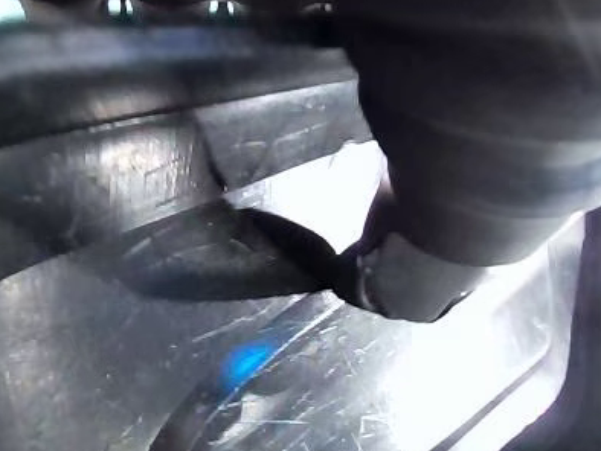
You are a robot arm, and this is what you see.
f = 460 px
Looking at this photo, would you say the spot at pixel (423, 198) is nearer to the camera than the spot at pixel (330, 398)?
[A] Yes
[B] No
[A] Yes
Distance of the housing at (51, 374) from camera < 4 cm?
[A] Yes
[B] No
[B] No
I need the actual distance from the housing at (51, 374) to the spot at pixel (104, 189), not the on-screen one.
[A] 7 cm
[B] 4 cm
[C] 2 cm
[B] 4 cm
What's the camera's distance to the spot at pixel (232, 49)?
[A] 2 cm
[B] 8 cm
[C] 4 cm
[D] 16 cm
[B] 8 cm
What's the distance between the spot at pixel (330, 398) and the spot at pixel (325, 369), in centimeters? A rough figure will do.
1 cm.
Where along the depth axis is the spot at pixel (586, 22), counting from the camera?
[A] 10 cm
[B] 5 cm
[B] 5 cm
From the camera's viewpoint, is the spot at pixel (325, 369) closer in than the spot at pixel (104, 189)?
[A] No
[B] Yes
[A] No
